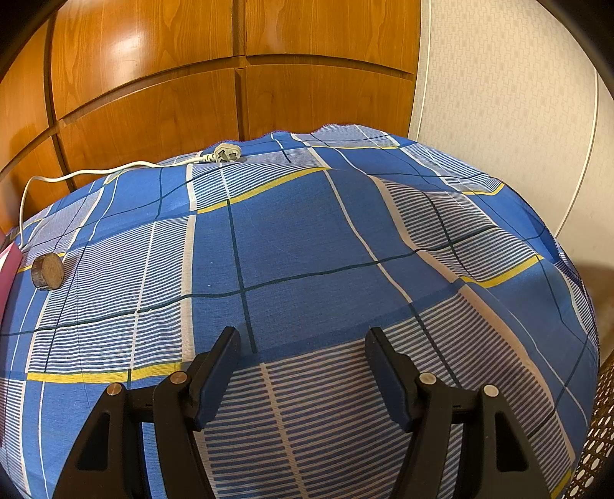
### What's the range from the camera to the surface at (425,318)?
5 in.

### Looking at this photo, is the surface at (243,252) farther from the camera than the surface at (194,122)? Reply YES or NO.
NO.

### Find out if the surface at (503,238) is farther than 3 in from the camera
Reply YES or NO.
YES.

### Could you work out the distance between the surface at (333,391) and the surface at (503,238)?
8 in.

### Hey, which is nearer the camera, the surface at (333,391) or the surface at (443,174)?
The surface at (333,391).

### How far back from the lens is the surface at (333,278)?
6 in.

